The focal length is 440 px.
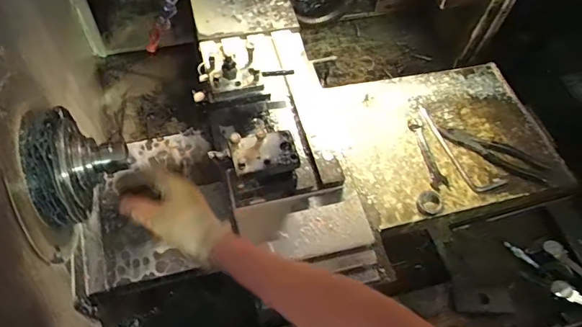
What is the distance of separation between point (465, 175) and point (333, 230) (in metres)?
0.294

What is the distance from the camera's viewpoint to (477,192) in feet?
2.629

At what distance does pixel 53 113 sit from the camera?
0.600 m

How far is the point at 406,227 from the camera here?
76.6 cm

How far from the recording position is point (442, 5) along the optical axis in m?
1.026

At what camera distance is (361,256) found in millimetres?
663

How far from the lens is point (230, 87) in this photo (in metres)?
0.680

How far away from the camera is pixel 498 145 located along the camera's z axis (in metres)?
0.843

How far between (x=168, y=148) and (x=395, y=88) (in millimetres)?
480

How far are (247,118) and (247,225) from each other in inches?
6.89

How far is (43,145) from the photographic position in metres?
0.550

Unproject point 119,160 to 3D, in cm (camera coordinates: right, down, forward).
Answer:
(-24.4, -0.5, 62.1)

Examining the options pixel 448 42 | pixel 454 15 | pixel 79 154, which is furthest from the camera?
pixel 448 42

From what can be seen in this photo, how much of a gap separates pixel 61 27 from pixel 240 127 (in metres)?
0.561

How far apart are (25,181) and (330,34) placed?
100.9 centimetres

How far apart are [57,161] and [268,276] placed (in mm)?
310

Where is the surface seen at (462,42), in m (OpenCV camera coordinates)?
(0.444, -0.312, 1.133)

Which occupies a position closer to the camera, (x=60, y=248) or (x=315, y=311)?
(x=315, y=311)

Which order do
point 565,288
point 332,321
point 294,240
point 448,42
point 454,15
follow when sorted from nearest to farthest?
point 332,321, point 294,240, point 565,288, point 454,15, point 448,42

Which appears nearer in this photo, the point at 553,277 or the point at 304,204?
the point at 304,204

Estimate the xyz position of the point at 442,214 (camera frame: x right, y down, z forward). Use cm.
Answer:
(27.3, 9.1, 78.8)

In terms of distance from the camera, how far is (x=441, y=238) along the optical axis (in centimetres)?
102.9

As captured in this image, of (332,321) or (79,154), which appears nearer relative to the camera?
(332,321)
